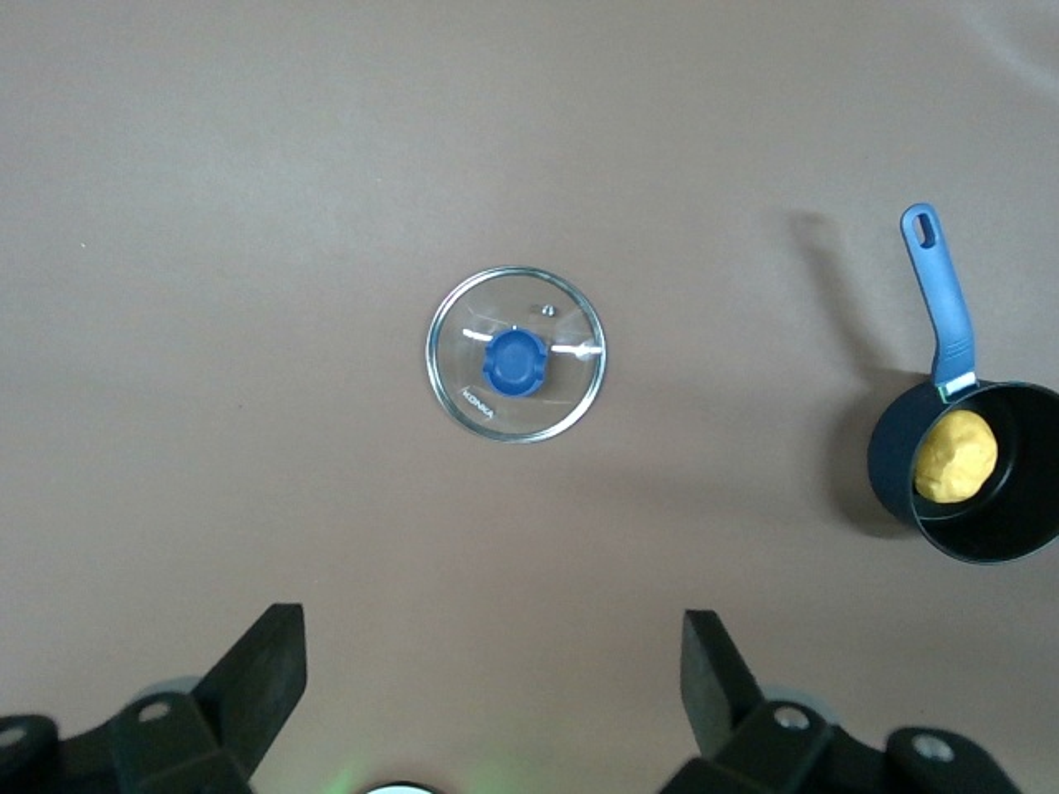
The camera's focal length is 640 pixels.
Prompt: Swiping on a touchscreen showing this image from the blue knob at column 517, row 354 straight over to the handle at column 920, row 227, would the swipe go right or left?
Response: Right

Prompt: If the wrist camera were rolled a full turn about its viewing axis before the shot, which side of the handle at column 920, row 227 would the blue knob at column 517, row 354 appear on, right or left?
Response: Left

